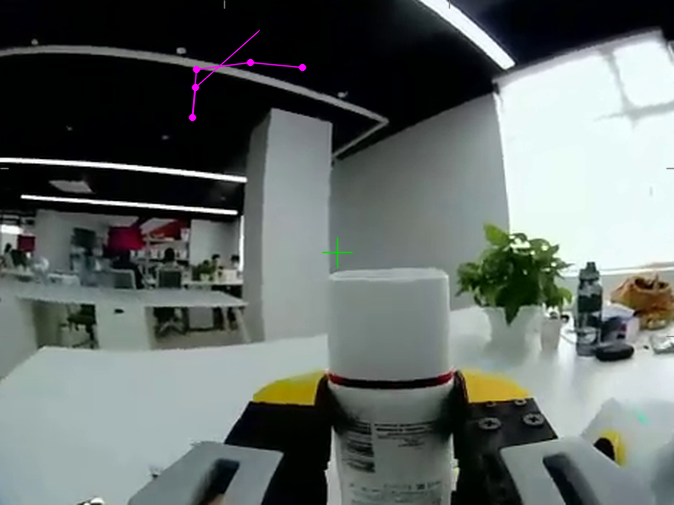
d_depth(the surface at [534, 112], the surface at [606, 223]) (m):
0.43
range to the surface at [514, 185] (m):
2.10
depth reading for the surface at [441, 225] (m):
2.71
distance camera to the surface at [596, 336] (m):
0.55
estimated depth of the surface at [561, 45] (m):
1.60
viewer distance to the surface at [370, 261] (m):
3.52
